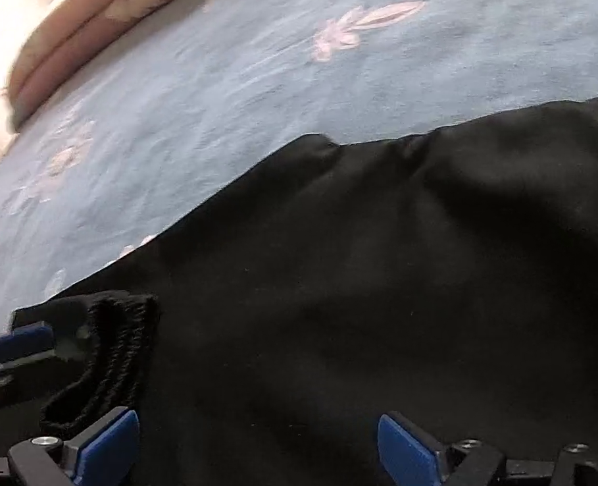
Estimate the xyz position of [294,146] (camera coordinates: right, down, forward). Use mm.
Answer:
(-3, -64, 324)

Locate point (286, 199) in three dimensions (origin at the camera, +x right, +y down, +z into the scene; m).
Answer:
(-0.008, -0.027, 0.308)

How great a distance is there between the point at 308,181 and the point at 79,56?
1.117m

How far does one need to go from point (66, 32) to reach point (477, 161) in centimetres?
124.7

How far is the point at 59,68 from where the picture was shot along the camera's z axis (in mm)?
1179

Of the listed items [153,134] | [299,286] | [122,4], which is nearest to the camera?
[299,286]

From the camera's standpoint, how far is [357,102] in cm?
34.0

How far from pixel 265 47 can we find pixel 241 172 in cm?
19.5

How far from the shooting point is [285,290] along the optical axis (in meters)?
0.262

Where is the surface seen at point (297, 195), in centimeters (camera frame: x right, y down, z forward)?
(-0.1, -2.9, 30.2)

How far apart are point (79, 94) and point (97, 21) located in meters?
0.267

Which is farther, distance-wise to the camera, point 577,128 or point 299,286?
point 299,286

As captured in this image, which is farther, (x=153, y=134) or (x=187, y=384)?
(x=153, y=134)

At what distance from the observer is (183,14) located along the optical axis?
2.648 feet

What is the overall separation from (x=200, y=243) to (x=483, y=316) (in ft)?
0.689

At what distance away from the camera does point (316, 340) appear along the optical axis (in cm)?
22.9

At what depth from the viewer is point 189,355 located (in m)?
0.277

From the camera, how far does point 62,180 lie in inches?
25.93

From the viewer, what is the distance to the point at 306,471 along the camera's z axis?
0.633 feet

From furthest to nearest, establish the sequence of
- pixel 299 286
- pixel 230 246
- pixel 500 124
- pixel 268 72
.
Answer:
pixel 268 72 > pixel 230 246 > pixel 299 286 > pixel 500 124

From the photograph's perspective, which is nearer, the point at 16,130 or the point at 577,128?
the point at 577,128

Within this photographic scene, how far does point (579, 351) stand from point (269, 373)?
145mm

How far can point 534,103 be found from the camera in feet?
0.807
